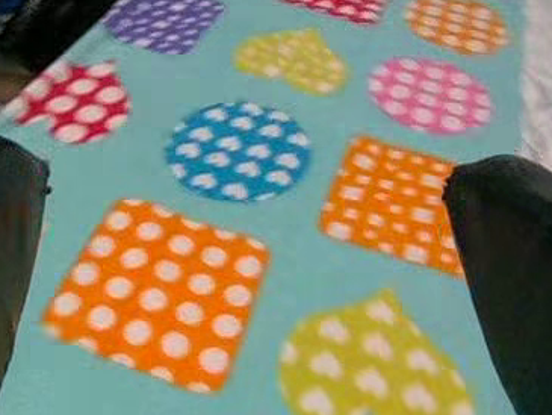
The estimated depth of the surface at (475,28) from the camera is 78.4 cm.
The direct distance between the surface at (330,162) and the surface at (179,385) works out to 25.8 cm.
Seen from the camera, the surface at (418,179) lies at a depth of 58.2 cm.
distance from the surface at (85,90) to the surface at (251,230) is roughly 23.5 cm
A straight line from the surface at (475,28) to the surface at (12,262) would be 79.0 cm long.
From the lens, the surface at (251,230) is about 51.0 cm away.
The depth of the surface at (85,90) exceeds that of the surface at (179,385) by 18.9 cm.
